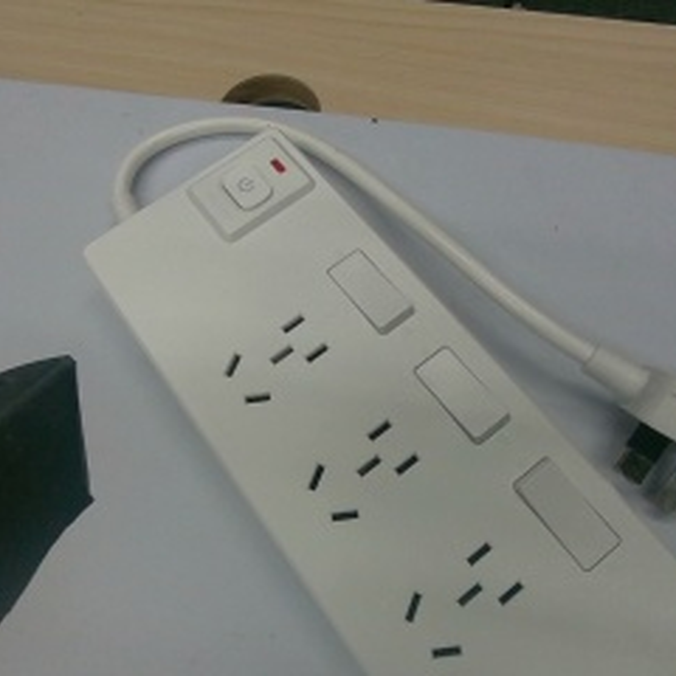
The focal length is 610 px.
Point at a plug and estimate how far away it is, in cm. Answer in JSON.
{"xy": [640, 409], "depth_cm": 17.7}
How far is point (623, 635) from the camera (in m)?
0.16
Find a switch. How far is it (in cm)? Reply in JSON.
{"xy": [249, 187], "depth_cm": 21.4}
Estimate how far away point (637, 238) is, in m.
0.23
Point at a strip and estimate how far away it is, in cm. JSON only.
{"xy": [390, 435], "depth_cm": 18.1}
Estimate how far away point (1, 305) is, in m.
0.23
